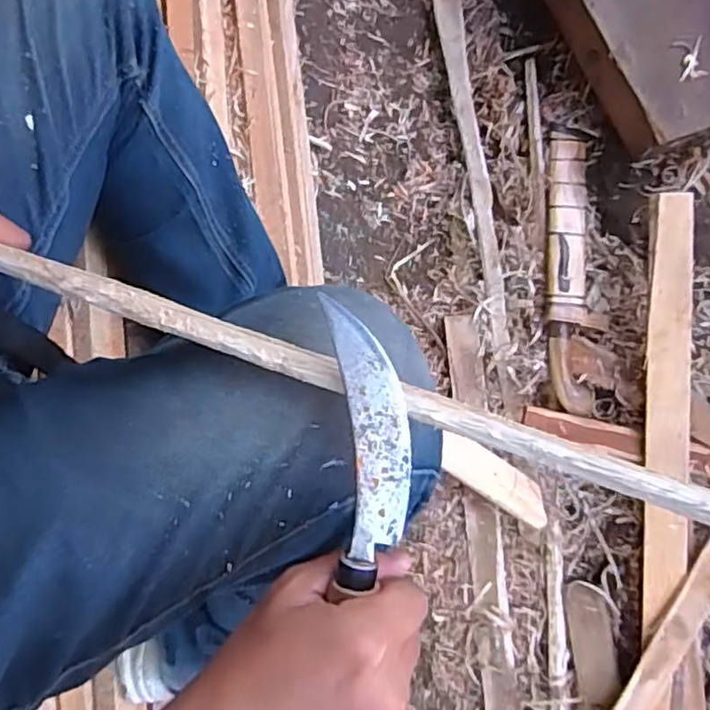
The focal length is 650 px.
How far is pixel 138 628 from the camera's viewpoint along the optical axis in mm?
351

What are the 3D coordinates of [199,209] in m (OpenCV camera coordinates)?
(-0.136, -0.131, 0.555)

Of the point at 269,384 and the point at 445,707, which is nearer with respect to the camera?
the point at 269,384

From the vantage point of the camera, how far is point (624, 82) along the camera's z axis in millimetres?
917

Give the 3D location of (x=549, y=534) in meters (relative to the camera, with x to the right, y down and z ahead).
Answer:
(0.292, 0.260, 1.021)

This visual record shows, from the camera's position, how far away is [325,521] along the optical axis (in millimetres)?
343

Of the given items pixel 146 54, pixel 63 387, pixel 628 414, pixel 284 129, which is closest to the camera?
pixel 63 387

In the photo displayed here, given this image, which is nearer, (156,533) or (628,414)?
(156,533)

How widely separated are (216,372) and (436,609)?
32.10 inches

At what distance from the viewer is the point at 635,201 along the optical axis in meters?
1.001

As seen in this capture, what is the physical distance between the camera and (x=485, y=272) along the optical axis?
104.4 centimetres

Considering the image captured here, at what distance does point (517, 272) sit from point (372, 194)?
0.262 m

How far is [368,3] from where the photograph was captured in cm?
105.7

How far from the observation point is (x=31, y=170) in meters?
0.446

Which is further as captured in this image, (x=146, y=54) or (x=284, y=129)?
(x=284, y=129)

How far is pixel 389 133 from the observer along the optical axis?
105.7 centimetres

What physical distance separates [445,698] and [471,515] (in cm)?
26.2

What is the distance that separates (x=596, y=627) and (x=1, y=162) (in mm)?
967

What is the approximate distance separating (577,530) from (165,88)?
2.794 ft

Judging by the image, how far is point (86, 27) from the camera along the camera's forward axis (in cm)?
43.8

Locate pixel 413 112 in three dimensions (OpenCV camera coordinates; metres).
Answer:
(0.099, -0.422, 1.075)

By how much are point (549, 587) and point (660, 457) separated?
26.4 centimetres

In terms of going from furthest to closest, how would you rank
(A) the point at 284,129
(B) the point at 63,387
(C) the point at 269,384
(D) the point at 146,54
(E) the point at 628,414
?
1. (E) the point at 628,414
2. (A) the point at 284,129
3. (D) the point at 146,54
4. (B) the point at 63,387
5. (C) the point at 269,384
